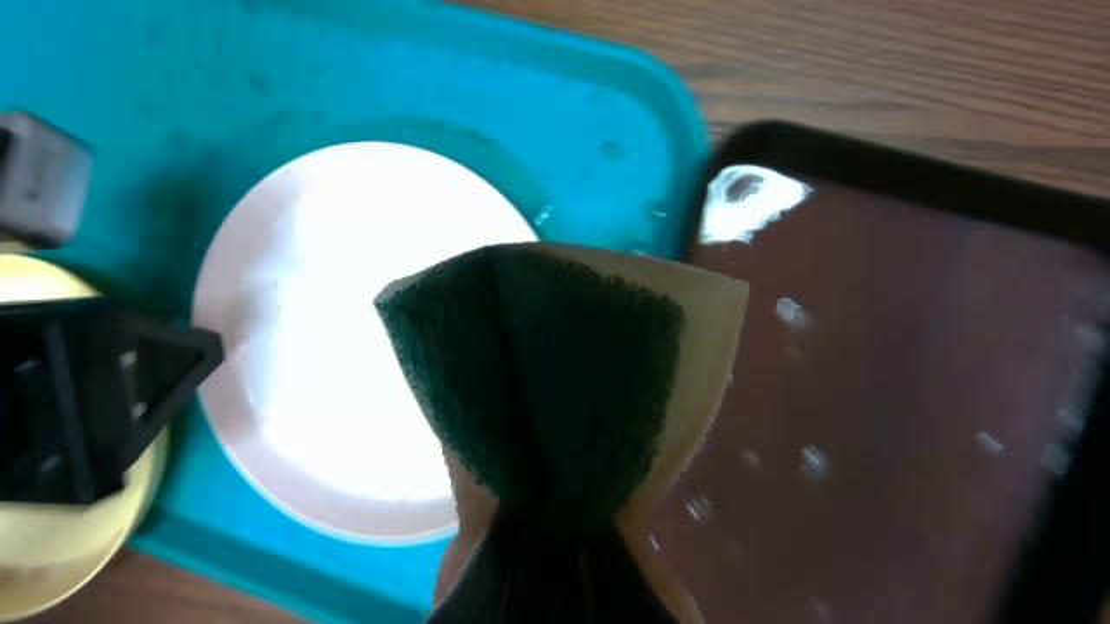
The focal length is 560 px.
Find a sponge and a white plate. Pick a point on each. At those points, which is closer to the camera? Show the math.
Sponge: pixel (564, 344), depth: about 8.2 cm
White plate: pixel (368, 210), depth: about 26.8 cm
Depths: 8.2 < 26.8
Answer: sponge
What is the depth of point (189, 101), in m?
0.285
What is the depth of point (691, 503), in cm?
25.9
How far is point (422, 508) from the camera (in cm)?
27.5
